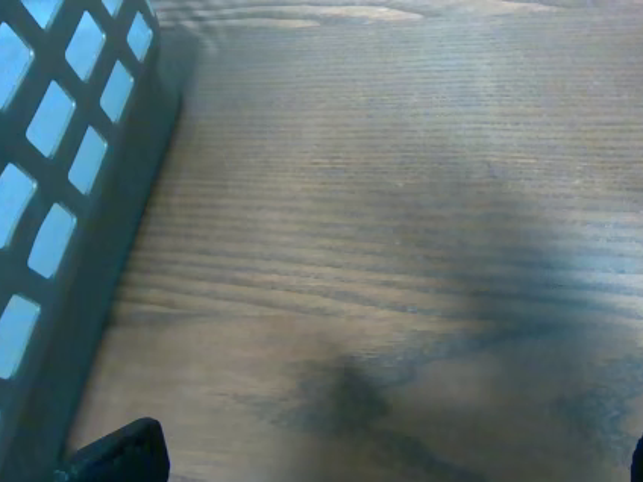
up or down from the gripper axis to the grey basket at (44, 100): Up.
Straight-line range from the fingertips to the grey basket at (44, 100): 16.3 centimetres.
